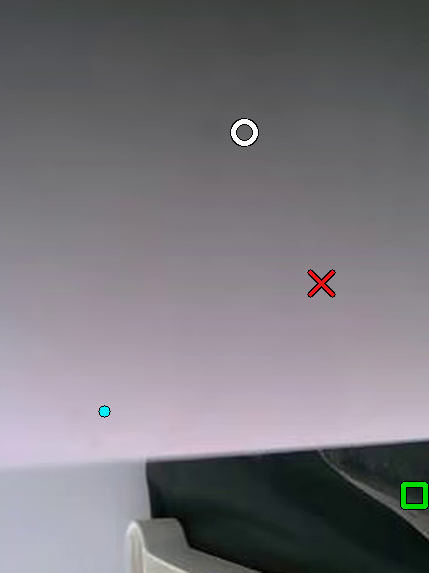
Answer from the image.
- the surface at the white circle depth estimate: 48 mm
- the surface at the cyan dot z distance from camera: 53 mm
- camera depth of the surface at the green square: 69 mm
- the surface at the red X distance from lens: 52 mm
